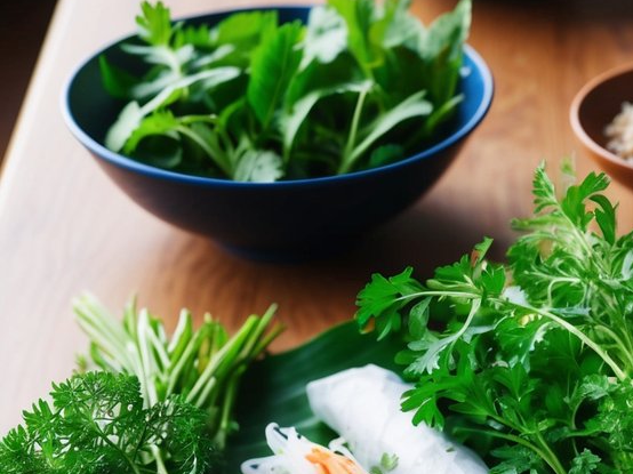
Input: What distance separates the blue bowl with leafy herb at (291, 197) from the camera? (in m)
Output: 0.869 m
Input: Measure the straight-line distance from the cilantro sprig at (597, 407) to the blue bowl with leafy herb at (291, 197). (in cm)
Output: 15.9 cm
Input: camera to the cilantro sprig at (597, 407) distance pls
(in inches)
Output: 31.2 in
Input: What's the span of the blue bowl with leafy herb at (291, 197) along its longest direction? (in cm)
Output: 16.0 cm
